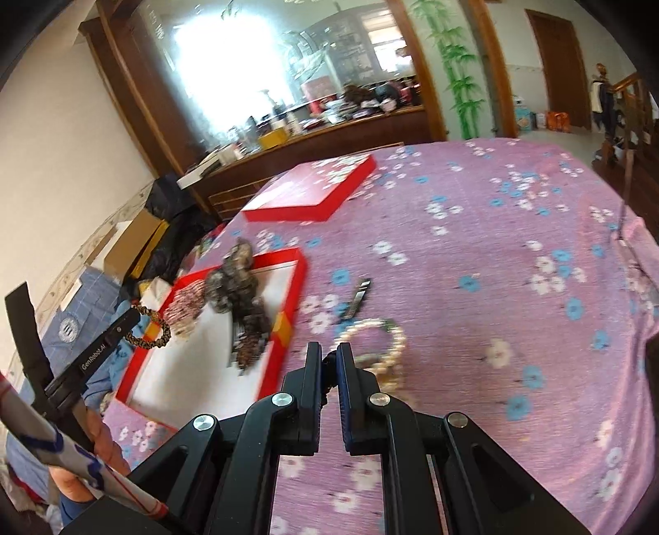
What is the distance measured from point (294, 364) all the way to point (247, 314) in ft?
0.253

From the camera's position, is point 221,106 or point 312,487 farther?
point 221,106

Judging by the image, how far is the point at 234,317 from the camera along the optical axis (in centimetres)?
27.3

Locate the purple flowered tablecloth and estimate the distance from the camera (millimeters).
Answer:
(494, 246), 254 millimeters

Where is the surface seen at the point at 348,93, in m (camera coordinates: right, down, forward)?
(0.078, -0.646, 0.675)

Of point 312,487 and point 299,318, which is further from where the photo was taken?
point 299,318

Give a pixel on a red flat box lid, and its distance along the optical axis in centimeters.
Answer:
(312, 193), 45.6 centimeters

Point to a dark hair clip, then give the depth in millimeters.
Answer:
(358, 298), 278 millimeters

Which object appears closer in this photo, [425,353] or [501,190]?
[425,353]

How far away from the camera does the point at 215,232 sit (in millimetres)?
1142

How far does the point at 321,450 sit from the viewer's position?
174mm

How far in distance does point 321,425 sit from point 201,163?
48.89 inches

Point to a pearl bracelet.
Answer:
(379, 341)

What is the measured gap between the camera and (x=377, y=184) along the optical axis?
1.539 feet

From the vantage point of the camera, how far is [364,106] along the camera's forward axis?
0.655m

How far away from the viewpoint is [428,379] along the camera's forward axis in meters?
0.187

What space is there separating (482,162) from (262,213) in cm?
48.2

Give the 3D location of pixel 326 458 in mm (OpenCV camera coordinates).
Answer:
(1, 140, 168)

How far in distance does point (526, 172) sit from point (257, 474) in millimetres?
557

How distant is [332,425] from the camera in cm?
18.8

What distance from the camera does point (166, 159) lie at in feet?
3.846
